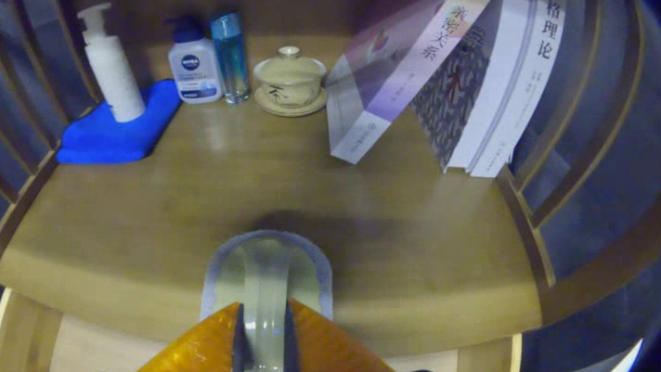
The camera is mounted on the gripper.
The camera's distance to the point at (467,354) comes out to 24.6 cm.
Judging by eye, the point at (336,79) is 33.9 cm from the camera.
Comparing how far the point at (60,113) and the point at (58,283) are from the camera, the nearer is the point at (58,283).
The point at (336,79) lies at a distance from the point at (58,283) of about 38.6 cm.
